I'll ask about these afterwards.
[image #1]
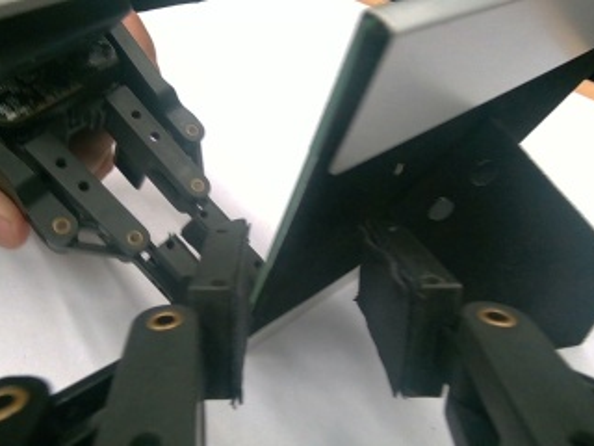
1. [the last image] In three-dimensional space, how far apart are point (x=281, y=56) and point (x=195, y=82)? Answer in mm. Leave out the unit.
96
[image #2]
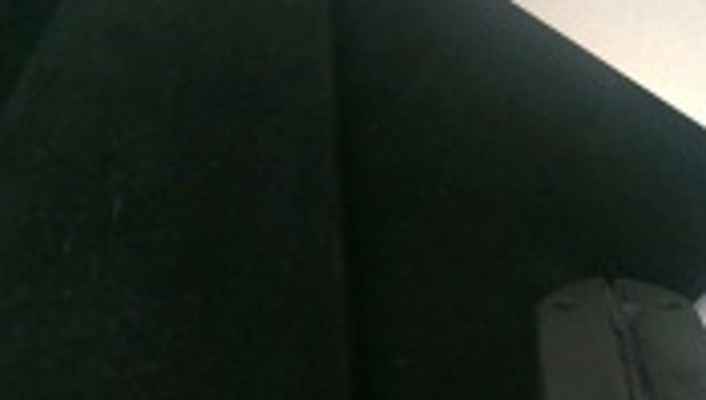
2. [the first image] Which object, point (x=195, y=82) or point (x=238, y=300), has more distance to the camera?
point (x=195, y=82)
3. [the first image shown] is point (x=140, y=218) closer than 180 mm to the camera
No
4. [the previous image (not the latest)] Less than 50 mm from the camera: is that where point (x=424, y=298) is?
No
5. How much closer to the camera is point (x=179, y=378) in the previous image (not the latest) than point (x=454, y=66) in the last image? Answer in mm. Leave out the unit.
83
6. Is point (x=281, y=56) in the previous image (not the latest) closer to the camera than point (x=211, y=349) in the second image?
No
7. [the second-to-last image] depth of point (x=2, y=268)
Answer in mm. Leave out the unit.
195
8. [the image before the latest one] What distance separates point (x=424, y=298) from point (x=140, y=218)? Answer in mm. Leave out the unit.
195
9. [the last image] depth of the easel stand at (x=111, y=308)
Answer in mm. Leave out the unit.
104
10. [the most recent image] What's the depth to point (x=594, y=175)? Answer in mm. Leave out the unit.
114
